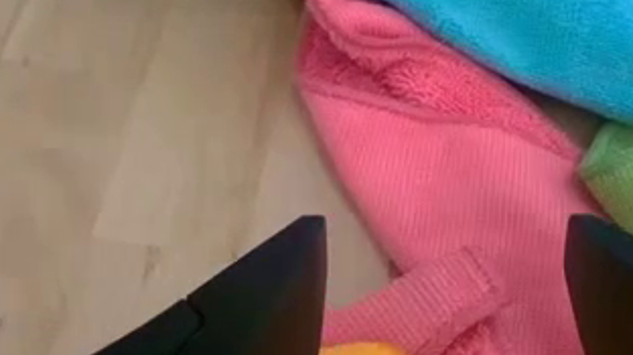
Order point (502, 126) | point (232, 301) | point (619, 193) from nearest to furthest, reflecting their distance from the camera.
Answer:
point (232, 301) < point (619, 193) < point (502, 126)

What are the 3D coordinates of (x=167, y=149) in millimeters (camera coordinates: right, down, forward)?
(-47, -10, 221)

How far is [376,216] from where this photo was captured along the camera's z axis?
21.5 centimetres

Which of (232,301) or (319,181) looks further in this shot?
(319,181)

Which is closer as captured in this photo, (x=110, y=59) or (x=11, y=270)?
(x=11, y=270)

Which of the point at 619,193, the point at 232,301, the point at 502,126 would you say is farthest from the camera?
the point at 502,126

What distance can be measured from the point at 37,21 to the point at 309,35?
92 mm

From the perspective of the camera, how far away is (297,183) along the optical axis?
22.2 centimetres

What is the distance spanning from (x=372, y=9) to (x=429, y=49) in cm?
2.5

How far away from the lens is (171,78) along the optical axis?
9.08 inches

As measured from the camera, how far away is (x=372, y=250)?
0.710 feet

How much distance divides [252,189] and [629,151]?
12.4 cm

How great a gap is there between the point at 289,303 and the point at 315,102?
0.152 meters

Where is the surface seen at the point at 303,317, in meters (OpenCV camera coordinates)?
(-0.001, 0.018, 0.089)

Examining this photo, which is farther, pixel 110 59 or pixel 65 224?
pixel 110 59

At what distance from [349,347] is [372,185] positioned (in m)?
0.061

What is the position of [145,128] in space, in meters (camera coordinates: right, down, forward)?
(-0.055, -0.016, 0.222)

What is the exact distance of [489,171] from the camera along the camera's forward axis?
213 millimetres

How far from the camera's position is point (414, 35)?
22.7 cm

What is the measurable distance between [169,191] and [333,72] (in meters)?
0.068

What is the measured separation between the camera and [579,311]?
99 millimetres

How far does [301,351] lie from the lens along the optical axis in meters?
0.089

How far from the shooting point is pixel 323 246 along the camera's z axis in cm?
10.0
